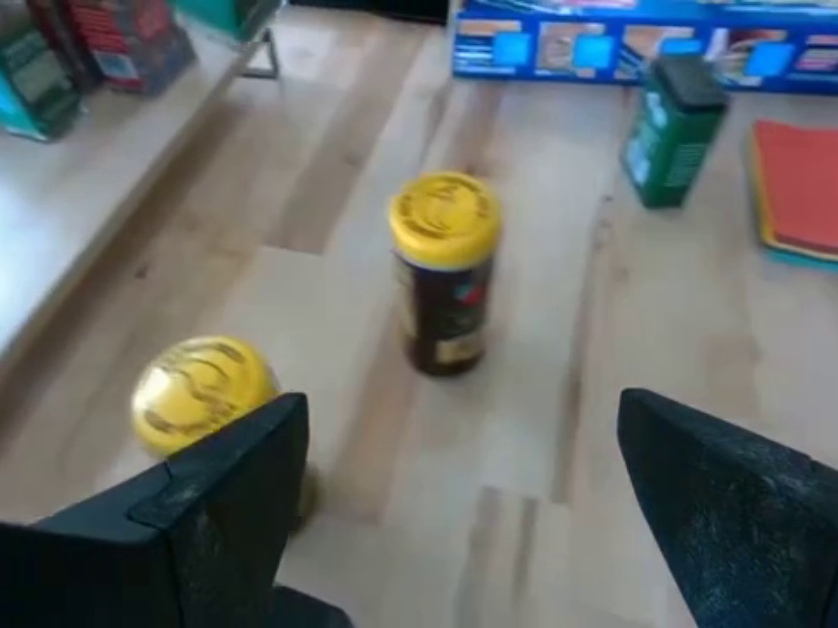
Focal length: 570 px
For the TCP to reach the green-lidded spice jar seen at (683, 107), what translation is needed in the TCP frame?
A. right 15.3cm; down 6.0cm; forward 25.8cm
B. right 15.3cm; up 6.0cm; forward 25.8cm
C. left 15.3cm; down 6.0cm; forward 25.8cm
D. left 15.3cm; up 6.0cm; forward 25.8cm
B. right 15.3cm; up 6.0cm; forward 25.8cm
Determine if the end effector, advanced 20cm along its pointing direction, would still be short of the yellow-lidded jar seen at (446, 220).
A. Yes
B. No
B. No
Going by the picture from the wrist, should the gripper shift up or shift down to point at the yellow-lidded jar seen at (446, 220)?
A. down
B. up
B. up
